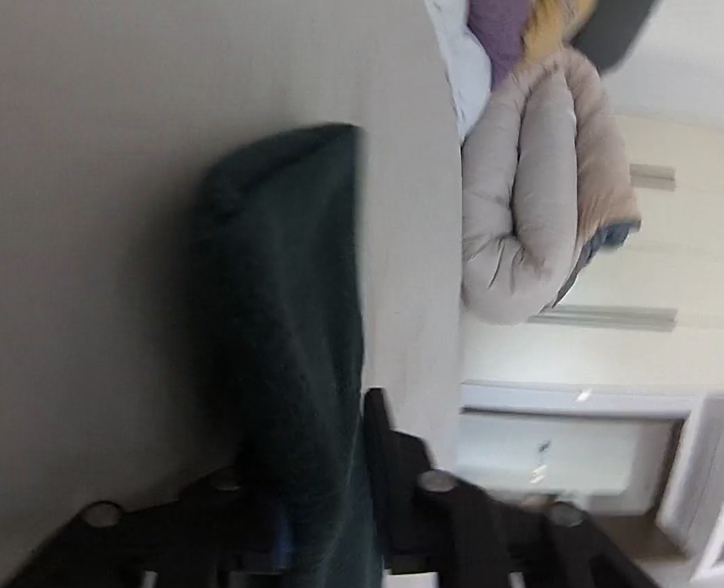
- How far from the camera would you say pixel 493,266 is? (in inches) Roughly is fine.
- roughly 30 in
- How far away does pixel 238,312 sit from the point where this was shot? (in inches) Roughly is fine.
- roughly 3 in
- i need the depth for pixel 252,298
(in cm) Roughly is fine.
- roughly 8 cm
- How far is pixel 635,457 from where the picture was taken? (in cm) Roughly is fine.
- roughly 269 cm
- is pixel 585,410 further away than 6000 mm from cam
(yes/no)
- no
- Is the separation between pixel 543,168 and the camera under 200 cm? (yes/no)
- yes
